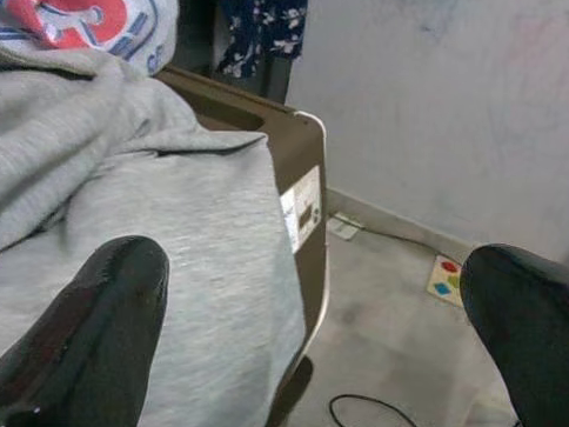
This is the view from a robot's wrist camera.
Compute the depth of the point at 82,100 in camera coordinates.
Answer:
8.3 inches
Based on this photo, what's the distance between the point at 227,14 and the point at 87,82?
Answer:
28.5 inches
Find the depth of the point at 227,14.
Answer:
34.9 inches
